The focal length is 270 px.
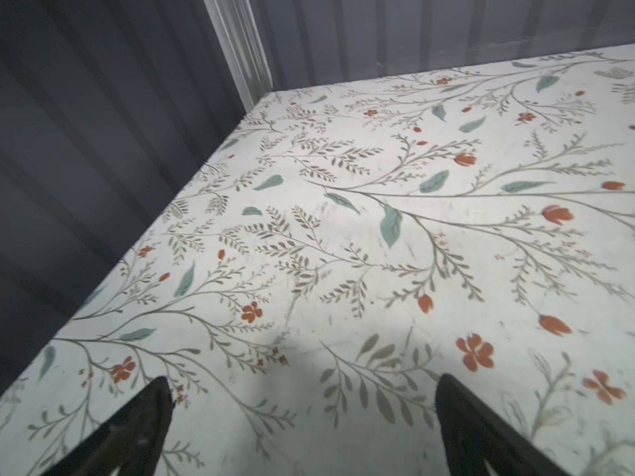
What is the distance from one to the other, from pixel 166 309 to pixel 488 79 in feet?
1.242

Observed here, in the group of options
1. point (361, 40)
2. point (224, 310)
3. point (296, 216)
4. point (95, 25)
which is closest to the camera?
point (224, 310)

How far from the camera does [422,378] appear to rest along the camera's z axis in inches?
5.21

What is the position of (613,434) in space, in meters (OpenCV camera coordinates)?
(0.112, 0.070, 0.108)

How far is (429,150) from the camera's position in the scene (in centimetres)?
24.3

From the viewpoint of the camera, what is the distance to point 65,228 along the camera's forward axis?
0.238 m

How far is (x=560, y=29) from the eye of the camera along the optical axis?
1.063ft

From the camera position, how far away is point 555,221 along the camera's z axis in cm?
17.1

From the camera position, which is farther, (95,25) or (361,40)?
(361,40)

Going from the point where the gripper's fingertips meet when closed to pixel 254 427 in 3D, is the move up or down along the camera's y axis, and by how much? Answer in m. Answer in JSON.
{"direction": "down", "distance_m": 0.038}

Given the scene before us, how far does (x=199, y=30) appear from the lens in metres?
0.362

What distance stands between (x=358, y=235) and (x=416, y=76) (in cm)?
25.6

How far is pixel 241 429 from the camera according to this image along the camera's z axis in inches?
5.25

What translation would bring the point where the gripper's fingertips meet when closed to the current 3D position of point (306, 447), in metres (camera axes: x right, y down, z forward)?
(0.001, 0.040, 0.030)

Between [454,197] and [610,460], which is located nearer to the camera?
[610,460]

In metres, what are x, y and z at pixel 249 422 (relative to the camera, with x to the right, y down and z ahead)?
(-0.035, 0.088, 0.135)

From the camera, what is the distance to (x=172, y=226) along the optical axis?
0.257 meters

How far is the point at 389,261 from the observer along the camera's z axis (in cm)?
17.9

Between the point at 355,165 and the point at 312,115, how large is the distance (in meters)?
0.128

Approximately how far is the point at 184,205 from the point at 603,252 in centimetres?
32.2

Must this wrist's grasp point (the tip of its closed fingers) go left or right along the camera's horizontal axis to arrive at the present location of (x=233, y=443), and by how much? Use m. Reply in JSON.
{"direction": "left", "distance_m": 0.036}

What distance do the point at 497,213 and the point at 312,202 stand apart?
0.133 meters

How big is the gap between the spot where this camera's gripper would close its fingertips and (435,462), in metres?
0.068

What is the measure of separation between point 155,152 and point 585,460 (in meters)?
0.404

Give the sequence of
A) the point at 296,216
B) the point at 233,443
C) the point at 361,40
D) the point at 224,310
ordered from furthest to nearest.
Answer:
the point at 361,40 > the point at 296,216 > the point at 224,310 > the point at 233,443

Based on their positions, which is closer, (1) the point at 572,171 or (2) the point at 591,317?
(2) the point at 591,317

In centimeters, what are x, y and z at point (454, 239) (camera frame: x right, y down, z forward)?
(8.8, 0.1, 17.9)
